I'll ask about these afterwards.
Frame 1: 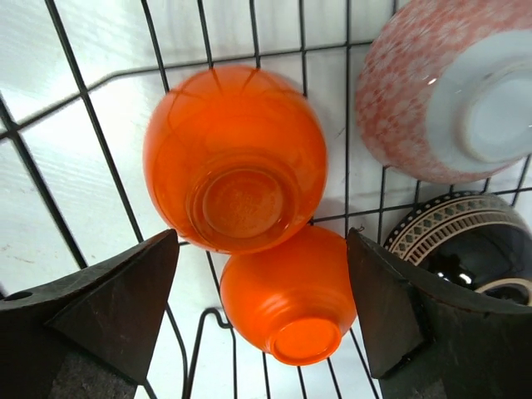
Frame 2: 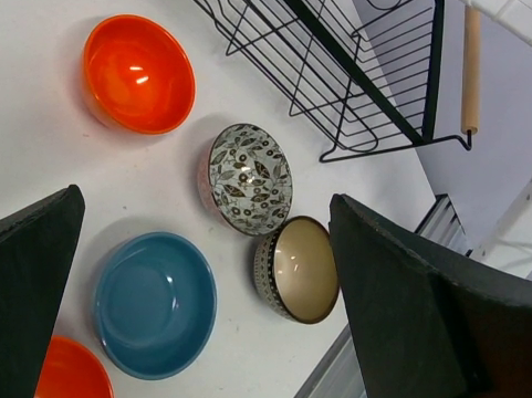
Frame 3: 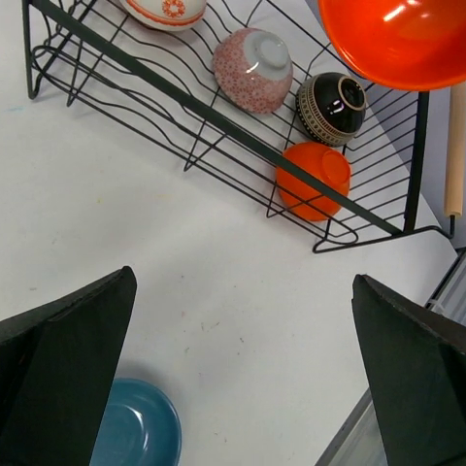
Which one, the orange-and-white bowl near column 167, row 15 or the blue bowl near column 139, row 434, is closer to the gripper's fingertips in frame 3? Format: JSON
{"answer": "blue bowl"}
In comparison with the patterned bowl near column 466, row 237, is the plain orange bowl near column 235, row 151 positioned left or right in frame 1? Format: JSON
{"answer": "left"}
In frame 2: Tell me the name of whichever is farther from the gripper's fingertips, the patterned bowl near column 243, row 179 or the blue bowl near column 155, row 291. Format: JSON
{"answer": "patterned bowl"}
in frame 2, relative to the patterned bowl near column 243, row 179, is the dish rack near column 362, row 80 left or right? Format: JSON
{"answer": "right"}
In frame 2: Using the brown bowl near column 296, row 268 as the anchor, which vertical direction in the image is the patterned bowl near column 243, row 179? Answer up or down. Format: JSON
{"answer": "up"}
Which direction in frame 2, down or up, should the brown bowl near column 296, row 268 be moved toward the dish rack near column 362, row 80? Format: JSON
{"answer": "up"}
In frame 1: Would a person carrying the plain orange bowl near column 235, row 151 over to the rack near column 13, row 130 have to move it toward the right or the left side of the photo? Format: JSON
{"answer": "left"}
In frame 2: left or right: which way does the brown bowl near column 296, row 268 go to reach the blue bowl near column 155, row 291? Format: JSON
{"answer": "left"}
